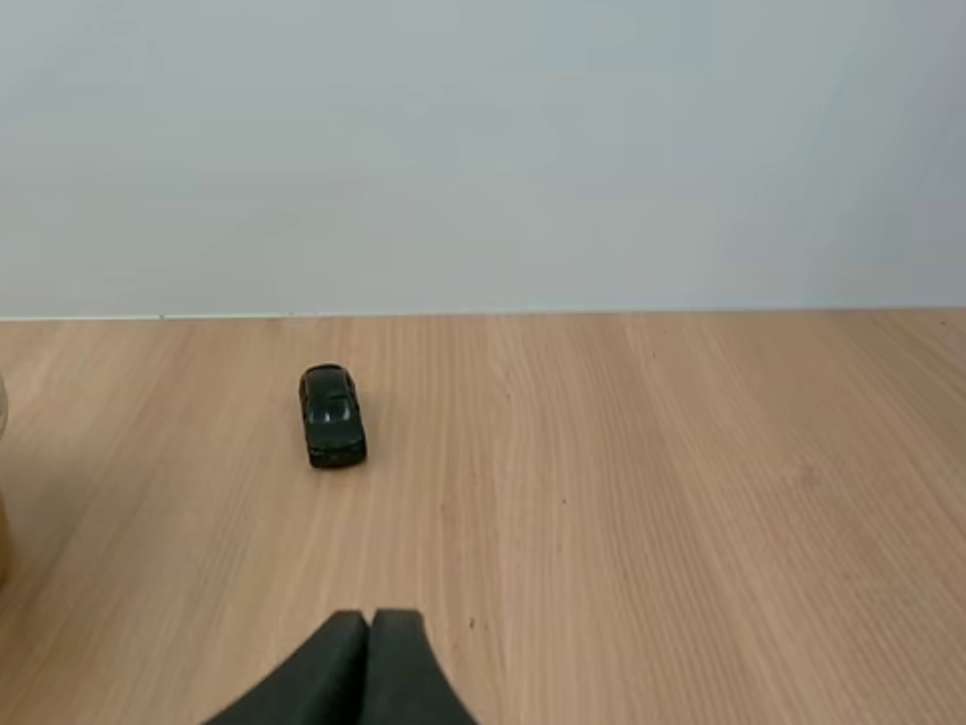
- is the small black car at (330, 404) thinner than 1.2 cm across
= Nope
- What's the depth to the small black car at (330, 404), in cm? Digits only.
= 36.7
